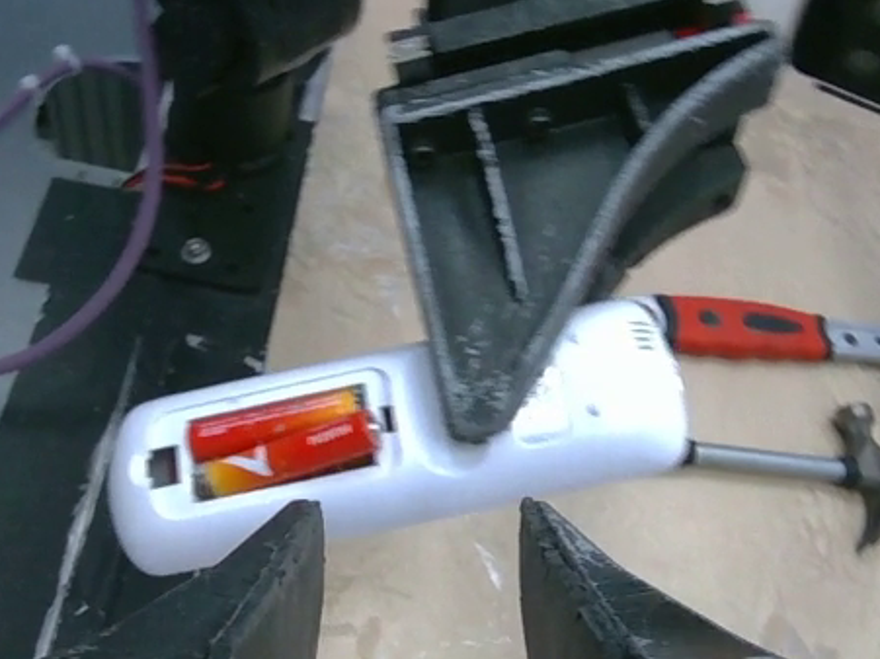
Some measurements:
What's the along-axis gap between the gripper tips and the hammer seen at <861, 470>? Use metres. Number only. 0.185
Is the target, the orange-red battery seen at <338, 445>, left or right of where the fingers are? left
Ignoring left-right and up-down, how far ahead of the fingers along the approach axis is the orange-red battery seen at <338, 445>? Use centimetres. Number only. 4.4
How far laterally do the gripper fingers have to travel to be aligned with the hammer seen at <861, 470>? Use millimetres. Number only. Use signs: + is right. 230
